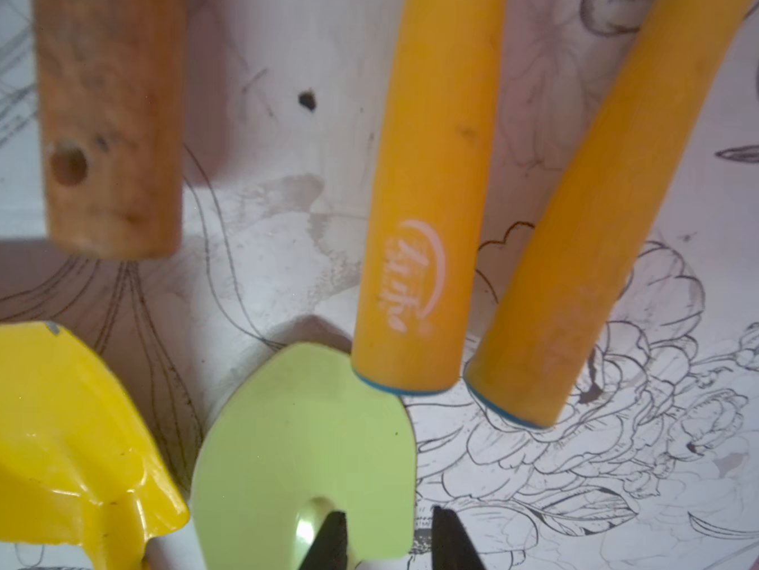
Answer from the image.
Is the pale green shovel blade at pixel (305,448) leftward or rightward of the gripper?
Left.

How far does the hand have to reach forward to get level with the pale green shovel blade at pixel (305,448)?
30 millimeters.

